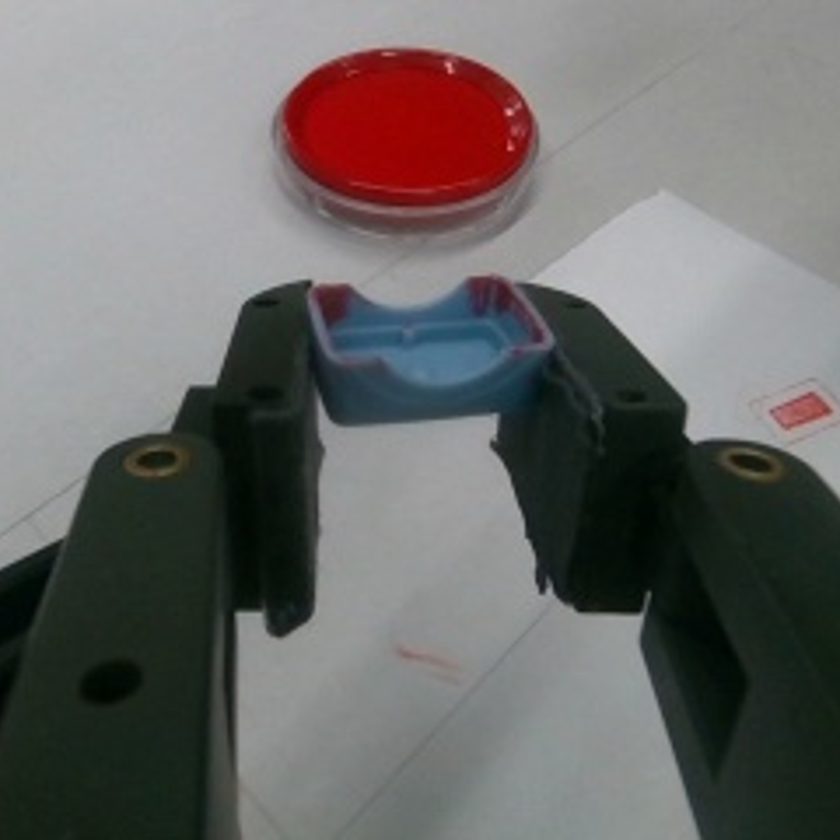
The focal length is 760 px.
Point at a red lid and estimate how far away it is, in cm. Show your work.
Location: (407, 124)
Edge pixels: (281, 127), (533, 127)
Apparent size = 533 - 281 = 252 px
True size: about 7.5 cm
Depth = focal length * true size / apparent size = 760 * 7.5 / 252 = 22.6 cm
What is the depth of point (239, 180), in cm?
23.1
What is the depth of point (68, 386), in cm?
18.4
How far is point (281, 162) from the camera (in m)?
0.236
